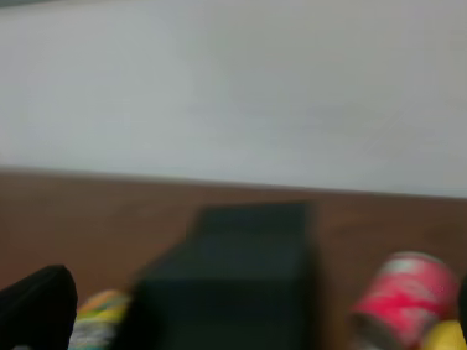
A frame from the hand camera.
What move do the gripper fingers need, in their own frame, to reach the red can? 14.3 cm to the right / 23.5 cm down / 22.8 cm forward
